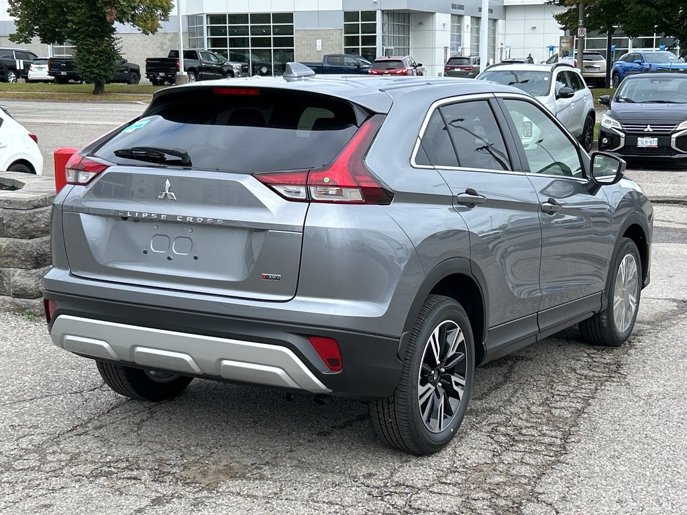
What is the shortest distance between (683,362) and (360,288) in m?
3.05

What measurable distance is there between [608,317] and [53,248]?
3.58 metres

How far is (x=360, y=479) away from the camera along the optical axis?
4129mm

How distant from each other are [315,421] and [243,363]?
111cm

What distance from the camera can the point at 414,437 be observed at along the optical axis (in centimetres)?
424

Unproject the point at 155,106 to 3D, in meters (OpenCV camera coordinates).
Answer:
(-0.91, -0.73, 4.56)

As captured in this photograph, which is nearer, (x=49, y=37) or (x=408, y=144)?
(x=408, y=144)

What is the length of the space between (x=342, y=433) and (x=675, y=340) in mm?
2954

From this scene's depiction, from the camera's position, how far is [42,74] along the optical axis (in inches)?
2106

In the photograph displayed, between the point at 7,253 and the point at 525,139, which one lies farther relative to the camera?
the point at 7,253

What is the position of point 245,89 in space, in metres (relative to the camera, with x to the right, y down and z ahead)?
(-0.45, -0.77, 4.29)

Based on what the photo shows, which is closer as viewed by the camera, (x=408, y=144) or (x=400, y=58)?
(x=408, y=144)

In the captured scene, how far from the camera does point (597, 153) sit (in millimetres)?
6027

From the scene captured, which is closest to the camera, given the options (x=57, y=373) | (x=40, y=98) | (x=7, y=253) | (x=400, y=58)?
(x=57, y=373)

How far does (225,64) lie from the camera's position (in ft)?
174

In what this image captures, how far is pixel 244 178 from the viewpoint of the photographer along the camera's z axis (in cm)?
397

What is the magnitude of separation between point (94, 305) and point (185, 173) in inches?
28.8

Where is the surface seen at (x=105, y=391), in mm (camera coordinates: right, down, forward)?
(-1356, 763, 5359)

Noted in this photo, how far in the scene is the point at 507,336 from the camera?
16.3 ft

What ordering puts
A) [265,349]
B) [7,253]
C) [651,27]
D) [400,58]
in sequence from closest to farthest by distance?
1. [265,349]
2. [7,253]
3. [651,27]
4. [400,58]

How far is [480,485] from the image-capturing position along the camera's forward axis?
408 cm

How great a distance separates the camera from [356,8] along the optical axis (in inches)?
2325

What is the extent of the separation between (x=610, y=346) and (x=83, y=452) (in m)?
3.62
